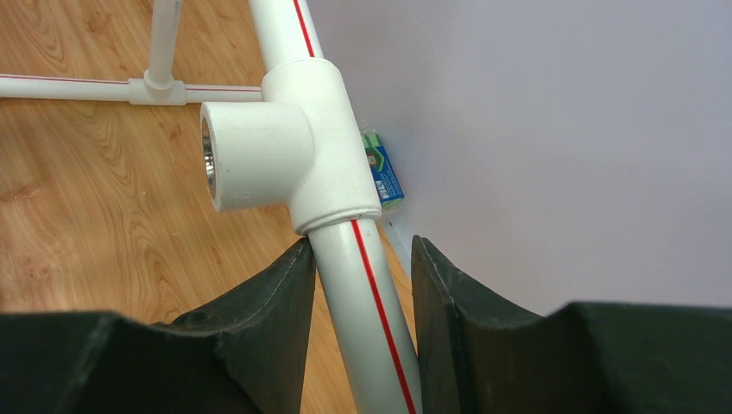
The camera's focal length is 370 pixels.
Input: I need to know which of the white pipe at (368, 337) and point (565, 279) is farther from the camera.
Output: Point (565, 279).
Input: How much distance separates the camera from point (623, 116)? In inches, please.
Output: 14.1 inches.
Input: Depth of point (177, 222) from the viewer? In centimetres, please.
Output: 47.0 centimetres.
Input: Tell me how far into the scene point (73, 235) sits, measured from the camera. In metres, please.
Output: 0.410 metres.
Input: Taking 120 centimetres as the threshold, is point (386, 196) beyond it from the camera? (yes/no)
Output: No.
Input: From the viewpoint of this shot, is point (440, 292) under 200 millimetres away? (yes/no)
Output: Yes.
